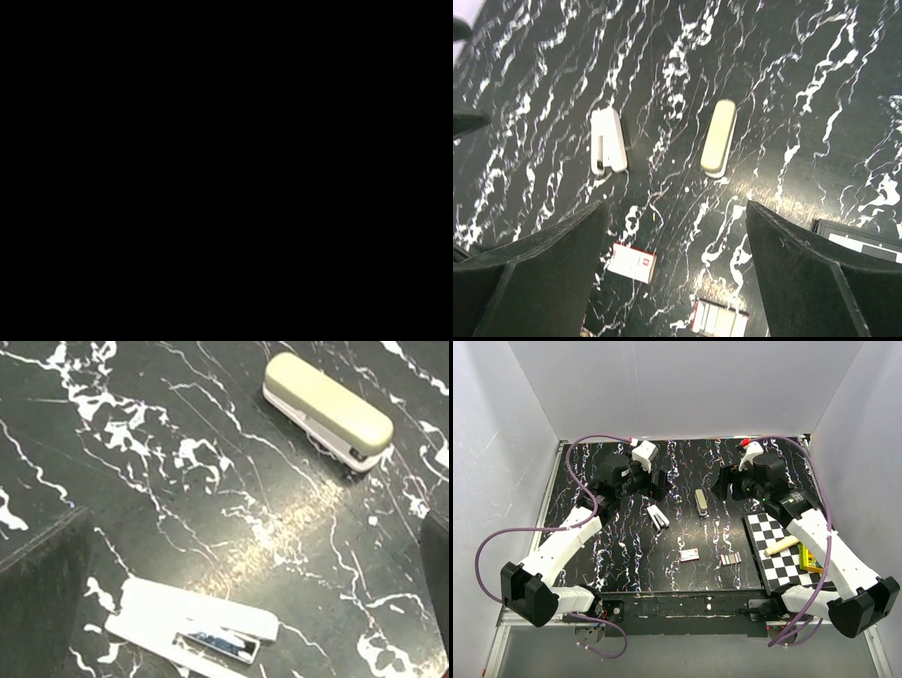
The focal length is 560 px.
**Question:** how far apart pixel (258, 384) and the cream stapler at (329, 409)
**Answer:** Approx. 3.0 in

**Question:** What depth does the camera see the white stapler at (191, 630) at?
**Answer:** Approx. 14.5 in

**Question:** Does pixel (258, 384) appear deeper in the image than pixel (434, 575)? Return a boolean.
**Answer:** True

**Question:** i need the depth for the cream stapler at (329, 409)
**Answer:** Approx. 15.1 in

